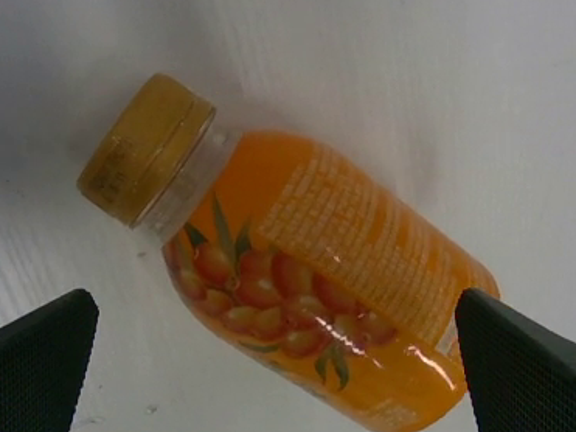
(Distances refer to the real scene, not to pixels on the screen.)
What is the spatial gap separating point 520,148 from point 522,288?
6.4 cm

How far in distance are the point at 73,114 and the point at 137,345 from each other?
8.1cm

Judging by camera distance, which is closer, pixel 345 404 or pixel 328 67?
pixel 345 404

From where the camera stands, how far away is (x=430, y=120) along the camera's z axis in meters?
0.22

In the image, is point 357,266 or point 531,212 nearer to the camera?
point 357,266

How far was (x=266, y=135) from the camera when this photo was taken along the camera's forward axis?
16.4 cm

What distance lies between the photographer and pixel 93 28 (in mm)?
169

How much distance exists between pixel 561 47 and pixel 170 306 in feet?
0.56

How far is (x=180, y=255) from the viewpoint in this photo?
156 mm

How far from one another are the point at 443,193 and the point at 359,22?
0.07 m

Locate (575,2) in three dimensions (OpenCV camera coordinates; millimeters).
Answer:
(105, -78, 219)

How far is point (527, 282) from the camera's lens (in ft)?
0.85

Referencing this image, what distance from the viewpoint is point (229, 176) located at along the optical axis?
0.15 m

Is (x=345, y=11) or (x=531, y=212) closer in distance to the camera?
(x=345, y=11)

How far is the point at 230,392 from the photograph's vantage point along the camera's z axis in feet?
0.74

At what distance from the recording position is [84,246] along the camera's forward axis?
0.620ft

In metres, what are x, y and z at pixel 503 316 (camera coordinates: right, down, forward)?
(0.045, 0.021, 0.123)
